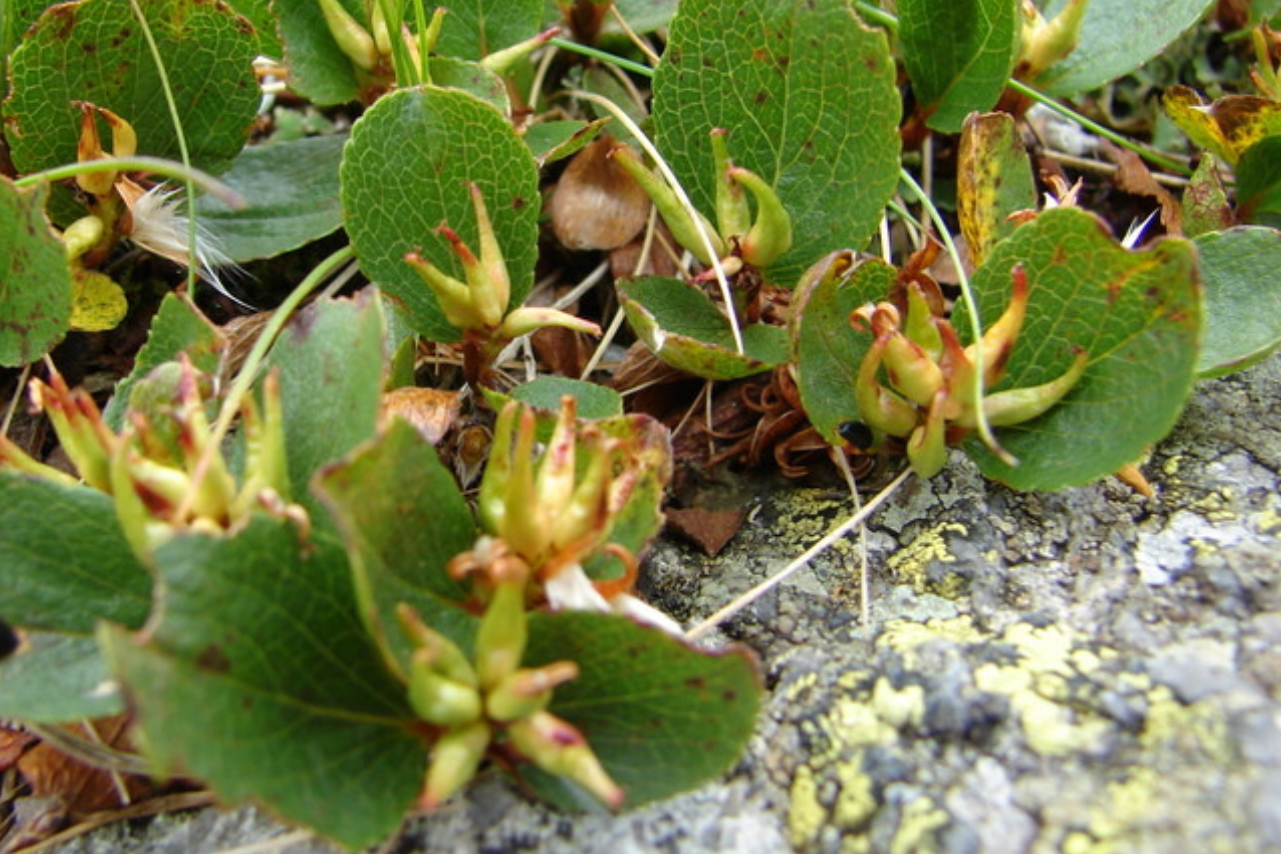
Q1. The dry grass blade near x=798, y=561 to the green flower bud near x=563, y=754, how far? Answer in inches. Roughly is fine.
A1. 1 in.

